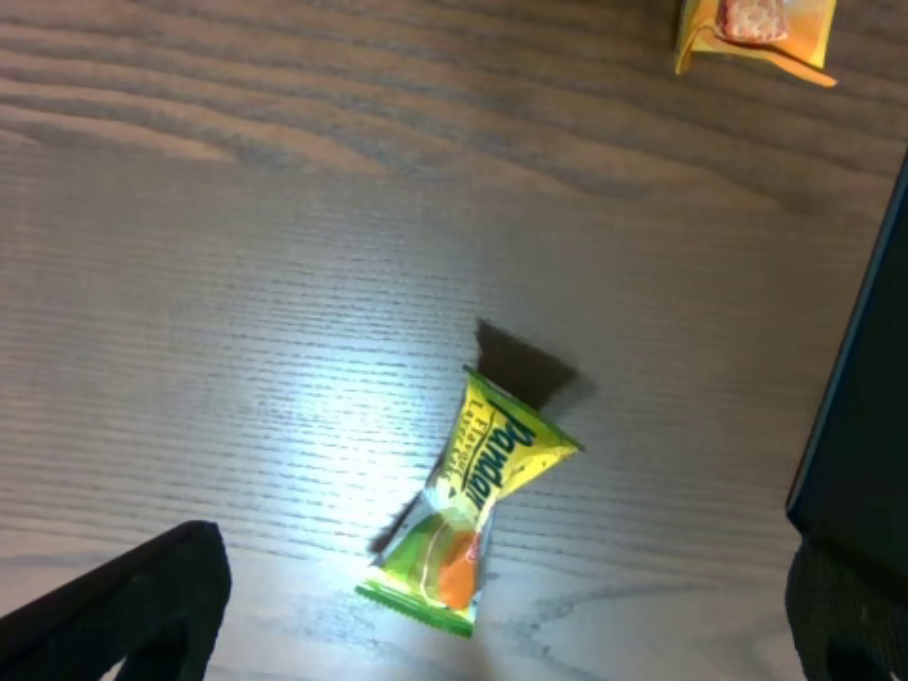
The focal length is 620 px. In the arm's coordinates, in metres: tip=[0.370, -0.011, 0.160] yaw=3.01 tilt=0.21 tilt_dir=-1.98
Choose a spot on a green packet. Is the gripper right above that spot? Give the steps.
Green packet: at (506, 445)
Going straight down, the gripper lands at: (478, 320)
Error right in the image ≈ 0.010 m
Error up in the image ≈ -0.042 m
Image right, in the arm's axes = (cos(yaw), sin(yaw)) = (cos(3.01), sin(3.01)) = (-0.991, 0.131)
Image up, in the arm's axes = (-sin(yaw), cos(yaw)) = (-0.131, -0.991)
Move = error right · image right + error up · image up = 0.010 · (-0.991, 0.131) + (-0.042) · (-0.131, -0.991) = (-0.004, 0.043) m
Target = tip + move = (0.370, -0.011) + (-0.004, 0.043) = (0.366, 0.032) m
Distance to move = √((-0.004)² + 0.043²) = 0.043 m
Lined up (within 0.02 m)? 0.043 ≥ 0.02, so no
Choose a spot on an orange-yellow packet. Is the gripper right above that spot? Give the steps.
Orange-yellow packet: at (787, 44)
Going straight down, the gripper lands at: (478, 320)
Error right in the image ≈ 0.107 m
Error up in the image ≈ 0.104 m
Image right, in the arm's axes = (cos(yaw), sin(yaw)) = (cos(3.01), sin(3.01)) = (-0.991, 0.131)
Image up, in the arm's axes = (-sin(yaw), cos(yaw)) = (-0.131, -0.991)
Move = error right · image right + error up · image up = 0.107 · (-0.991, 0.131) + 0.104 · (-0.131, -0.991) = (-0.120, -0.089) m
Target = tip + move = (0.370, -0.011) + (-0.120, -0.089) = (0.250, -0.100) m
Distance to move = √((-0.120)² + (-0.089)²) = 0.149 m
Lined up (within 0.02 m)? 0.149 ≥ 0.02, so no
